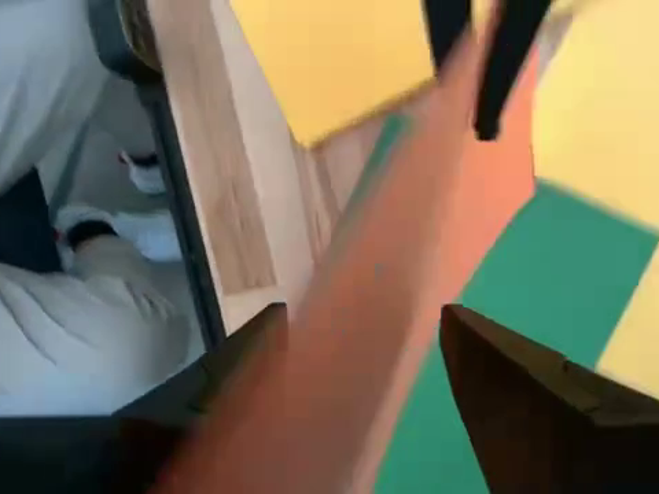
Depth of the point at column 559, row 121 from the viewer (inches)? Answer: 12.7 inches.
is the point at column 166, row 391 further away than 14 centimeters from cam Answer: Nope.
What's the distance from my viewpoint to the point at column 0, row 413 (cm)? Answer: 49.5 centimeters.
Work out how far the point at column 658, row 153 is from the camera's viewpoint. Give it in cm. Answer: 32.0 centimeters.
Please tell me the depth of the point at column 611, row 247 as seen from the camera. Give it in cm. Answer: 32.4 centimeters.
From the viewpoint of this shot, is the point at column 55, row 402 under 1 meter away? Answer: Yep.
